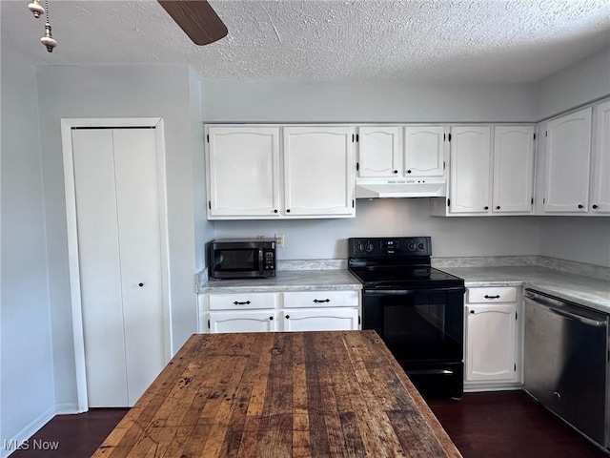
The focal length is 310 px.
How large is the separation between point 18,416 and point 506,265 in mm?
3997

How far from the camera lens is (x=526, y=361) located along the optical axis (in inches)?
95.0

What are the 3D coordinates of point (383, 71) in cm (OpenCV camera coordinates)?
(60, -120, 237)

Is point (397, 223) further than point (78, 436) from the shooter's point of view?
Yes

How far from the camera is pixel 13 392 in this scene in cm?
199

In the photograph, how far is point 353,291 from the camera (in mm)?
2379

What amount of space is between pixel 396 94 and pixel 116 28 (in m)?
2.01

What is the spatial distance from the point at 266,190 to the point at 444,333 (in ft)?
5.96

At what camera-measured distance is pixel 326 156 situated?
2.61 m

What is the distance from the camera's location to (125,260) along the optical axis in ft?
7.55

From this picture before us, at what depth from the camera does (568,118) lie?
2363 millimetres

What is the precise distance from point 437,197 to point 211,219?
2.01 meters

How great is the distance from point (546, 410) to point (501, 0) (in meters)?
2.71

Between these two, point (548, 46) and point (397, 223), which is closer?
point (548, 46)

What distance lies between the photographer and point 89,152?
2.26 metres

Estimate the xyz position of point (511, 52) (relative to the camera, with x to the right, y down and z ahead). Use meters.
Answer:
(1.40, -1.20, 2.12)

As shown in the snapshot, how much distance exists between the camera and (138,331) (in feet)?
7.64

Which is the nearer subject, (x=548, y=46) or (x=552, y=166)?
(x=548, y=46)

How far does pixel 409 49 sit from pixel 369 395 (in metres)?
2.06

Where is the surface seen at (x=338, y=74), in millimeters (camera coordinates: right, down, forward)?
(262, -1194, 2418)

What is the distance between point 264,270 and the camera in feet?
8.30
